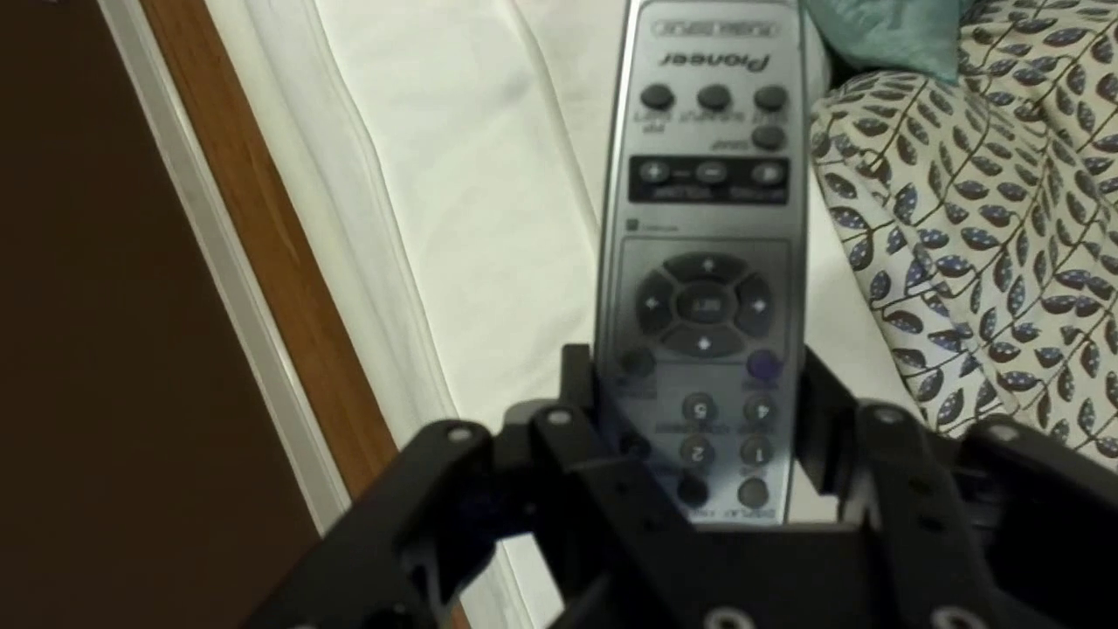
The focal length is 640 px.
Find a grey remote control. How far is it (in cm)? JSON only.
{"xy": [704, 230], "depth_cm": 14.7}
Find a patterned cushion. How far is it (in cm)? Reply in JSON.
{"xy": [968, 171], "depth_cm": 34.1}
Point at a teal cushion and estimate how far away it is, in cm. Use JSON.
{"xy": [886, 33], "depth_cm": 39.3}
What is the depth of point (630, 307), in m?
0.15
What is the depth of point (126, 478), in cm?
130.3
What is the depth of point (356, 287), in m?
0.46
